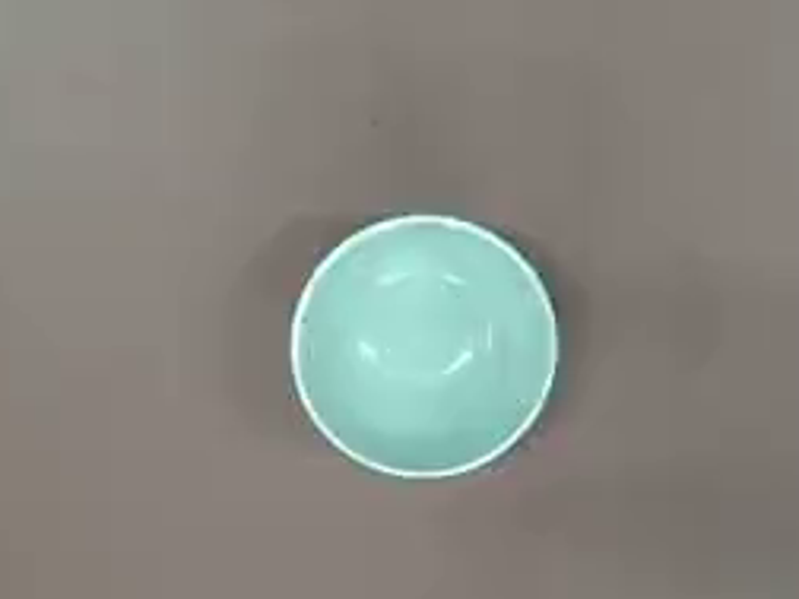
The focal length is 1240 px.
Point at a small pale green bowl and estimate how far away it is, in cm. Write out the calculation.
Pixel: (423, 321)
Edges: (293, 347), (556, 347)
Span in the image = 556 - 293 = 263 px
Real span ≈ 12.1 cm
Depth = focal length * real span / span in the image = 1240 * 12.1 / 263 = 57.0 cm
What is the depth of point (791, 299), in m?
0.606
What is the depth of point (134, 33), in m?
0.581
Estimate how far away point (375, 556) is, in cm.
63.6
